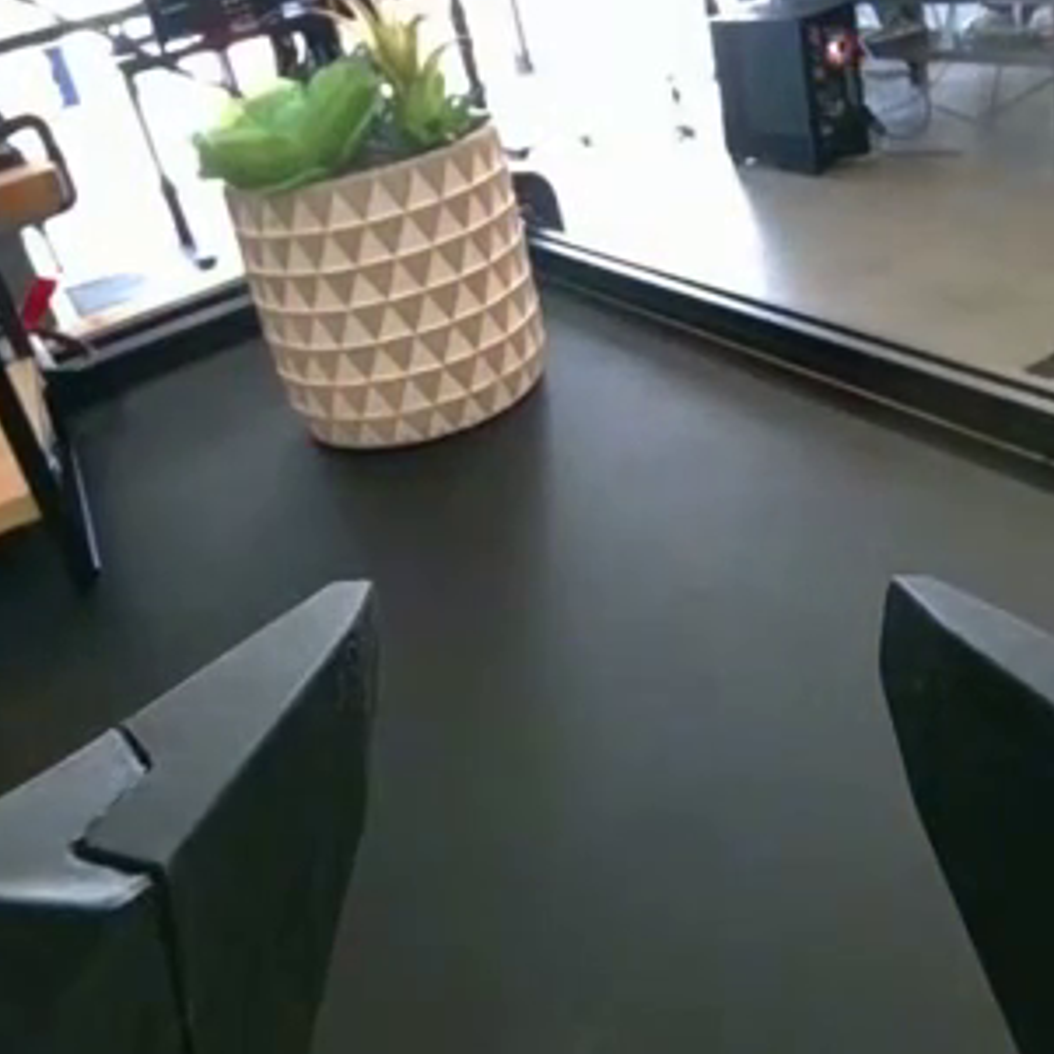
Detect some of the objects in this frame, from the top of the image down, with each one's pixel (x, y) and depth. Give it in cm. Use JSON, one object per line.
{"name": "black computer tower", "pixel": [789, 75], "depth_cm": 322.0}
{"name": "white patterned plant pot", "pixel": [397, 306], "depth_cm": 48.8}

